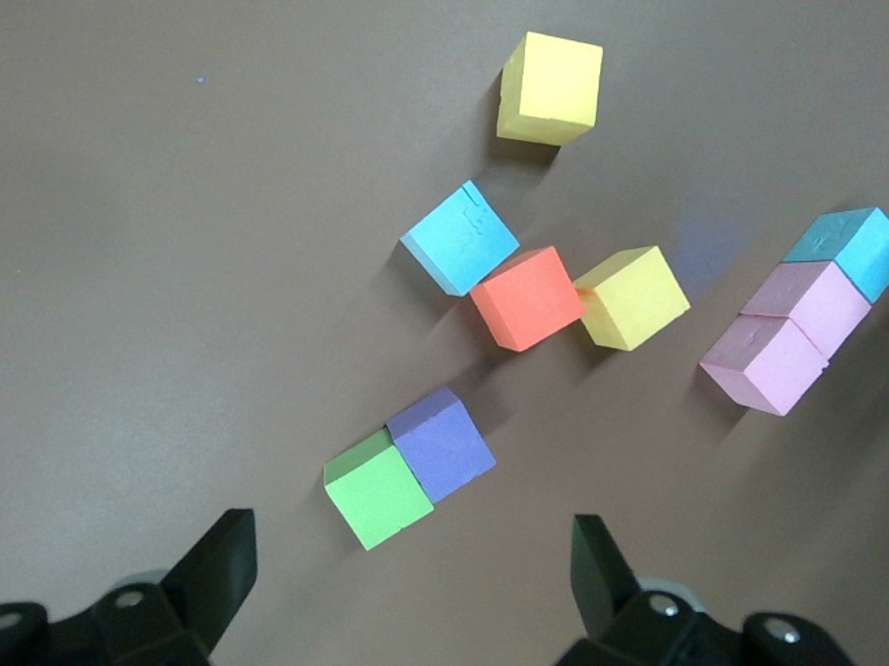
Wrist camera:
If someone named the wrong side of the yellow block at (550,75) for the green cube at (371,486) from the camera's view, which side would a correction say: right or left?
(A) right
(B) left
B
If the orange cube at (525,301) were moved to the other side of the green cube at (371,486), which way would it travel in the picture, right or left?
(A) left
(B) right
A
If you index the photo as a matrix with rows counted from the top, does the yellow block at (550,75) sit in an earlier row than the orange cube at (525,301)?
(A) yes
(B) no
A
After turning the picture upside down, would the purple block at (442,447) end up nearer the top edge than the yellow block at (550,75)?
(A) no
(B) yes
B
